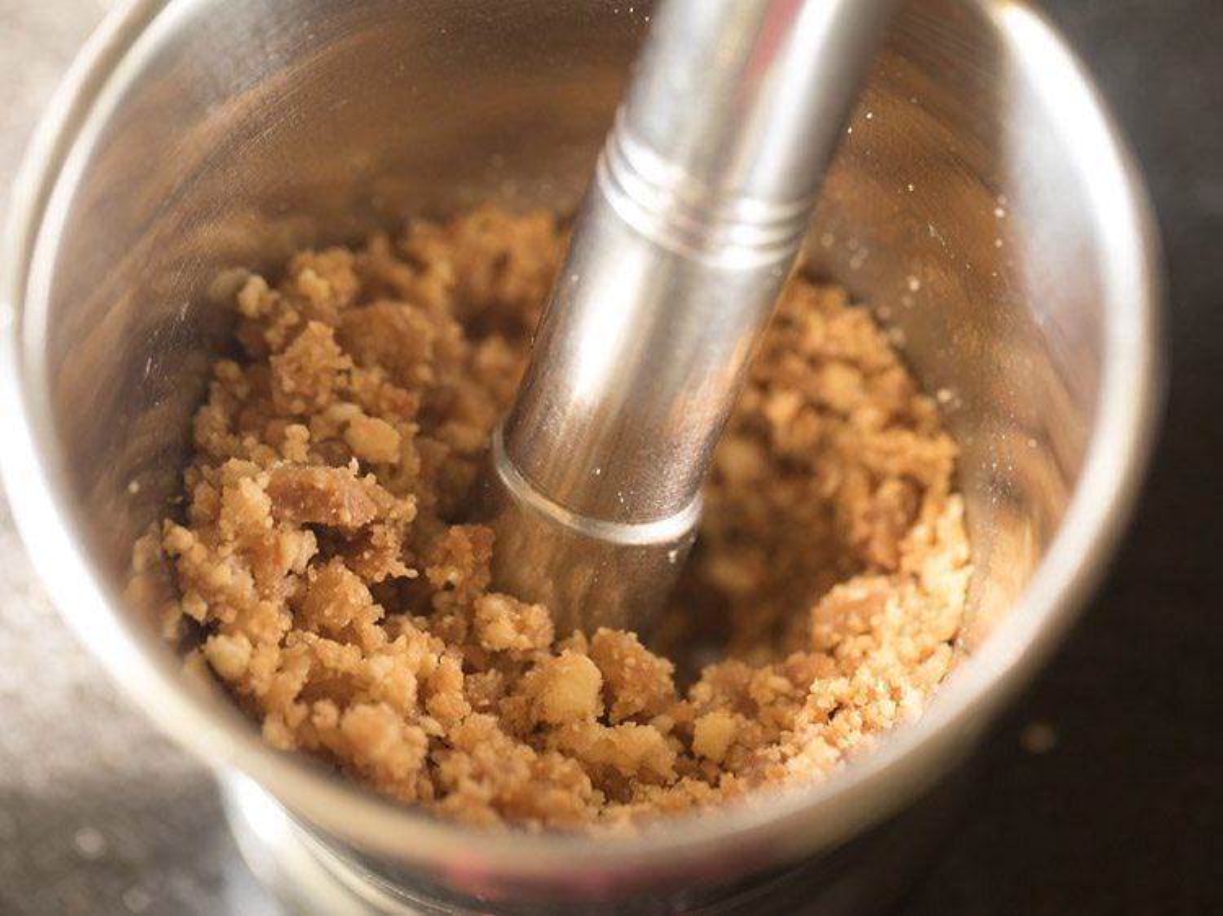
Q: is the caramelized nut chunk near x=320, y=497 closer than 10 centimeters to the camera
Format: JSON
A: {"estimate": false}
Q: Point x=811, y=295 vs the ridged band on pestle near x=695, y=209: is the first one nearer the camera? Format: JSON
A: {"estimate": false}
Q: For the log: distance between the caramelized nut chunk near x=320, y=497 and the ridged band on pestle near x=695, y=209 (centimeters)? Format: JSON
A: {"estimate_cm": 4.8}
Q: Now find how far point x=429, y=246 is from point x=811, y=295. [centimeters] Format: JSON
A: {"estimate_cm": 4.1}
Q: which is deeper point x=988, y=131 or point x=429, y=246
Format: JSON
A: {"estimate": "point x=429, y=246"}
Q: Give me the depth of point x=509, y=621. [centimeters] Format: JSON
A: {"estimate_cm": 22.3}
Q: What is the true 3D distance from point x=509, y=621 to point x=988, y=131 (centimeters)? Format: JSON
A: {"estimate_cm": 6.3}
